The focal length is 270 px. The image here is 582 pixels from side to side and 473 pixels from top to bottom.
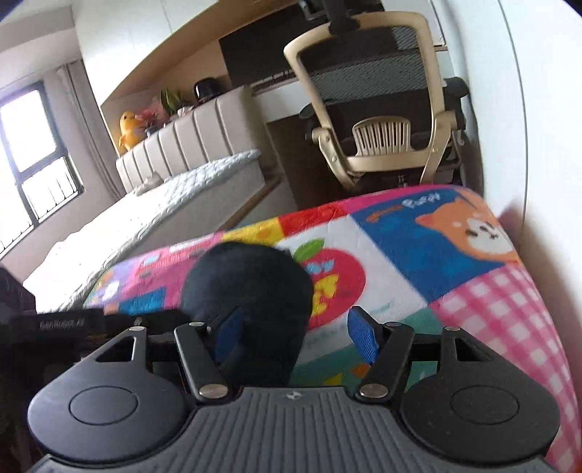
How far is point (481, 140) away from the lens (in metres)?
0.608

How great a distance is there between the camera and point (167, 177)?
1.557 m

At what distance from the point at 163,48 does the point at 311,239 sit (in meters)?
1.682

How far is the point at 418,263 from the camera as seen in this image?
9.73 inches

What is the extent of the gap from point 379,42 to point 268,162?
0.823m

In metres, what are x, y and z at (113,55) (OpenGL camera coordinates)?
(-1.267, 1.354, -1.212)

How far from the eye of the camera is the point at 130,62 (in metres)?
1.215

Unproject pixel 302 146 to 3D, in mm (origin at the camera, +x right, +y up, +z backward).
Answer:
(54, 607, -1527)

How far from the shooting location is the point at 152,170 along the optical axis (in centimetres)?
158.6

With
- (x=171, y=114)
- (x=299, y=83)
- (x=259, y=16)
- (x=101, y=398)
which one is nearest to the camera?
(x=101, y=398)

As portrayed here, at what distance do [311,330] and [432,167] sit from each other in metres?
0.701

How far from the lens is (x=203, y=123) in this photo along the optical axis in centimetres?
125.2

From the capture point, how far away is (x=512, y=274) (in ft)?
0.637

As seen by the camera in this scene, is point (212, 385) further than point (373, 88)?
No

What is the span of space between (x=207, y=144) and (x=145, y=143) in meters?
0.568

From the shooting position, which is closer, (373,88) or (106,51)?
(373,88)

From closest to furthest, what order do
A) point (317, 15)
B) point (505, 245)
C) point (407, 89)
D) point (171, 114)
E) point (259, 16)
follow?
point (505, 245) → point (317, 15) → point (407, 89) → point (259, 16) → point (171, 114)

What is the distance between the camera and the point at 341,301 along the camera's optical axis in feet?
0.804

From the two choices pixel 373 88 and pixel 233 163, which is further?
pixel 233 163

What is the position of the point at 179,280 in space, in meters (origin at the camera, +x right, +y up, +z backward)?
(-0.161, -0.045, -0.357)

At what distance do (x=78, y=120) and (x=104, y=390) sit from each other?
309.6 cm

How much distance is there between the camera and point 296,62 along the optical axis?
2.317ft

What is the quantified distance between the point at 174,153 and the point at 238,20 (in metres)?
0.930
